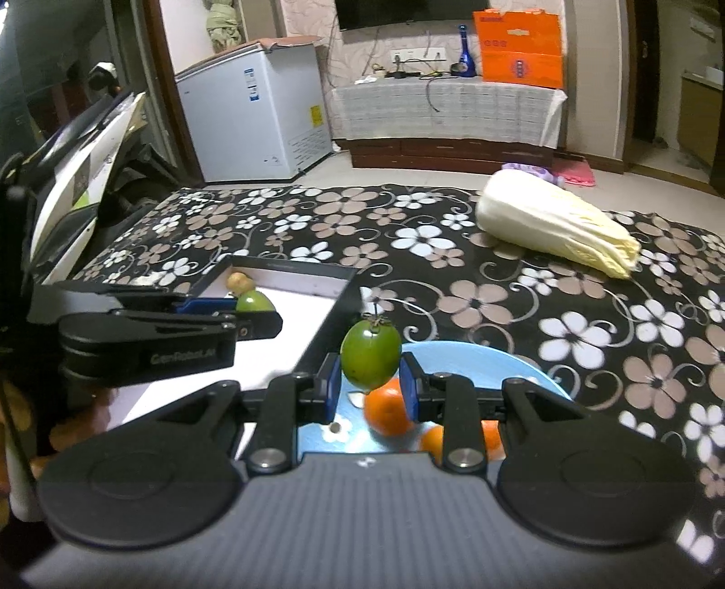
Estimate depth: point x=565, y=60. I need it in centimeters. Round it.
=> approx. 134 cm
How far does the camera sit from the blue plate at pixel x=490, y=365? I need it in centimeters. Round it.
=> approx. 22 cm
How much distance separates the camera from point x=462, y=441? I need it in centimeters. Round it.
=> approx. 6 cm
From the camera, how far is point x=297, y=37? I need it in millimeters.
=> approx. 1582 mm
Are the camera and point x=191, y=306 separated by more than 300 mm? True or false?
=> false
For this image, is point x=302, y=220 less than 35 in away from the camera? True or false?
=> true
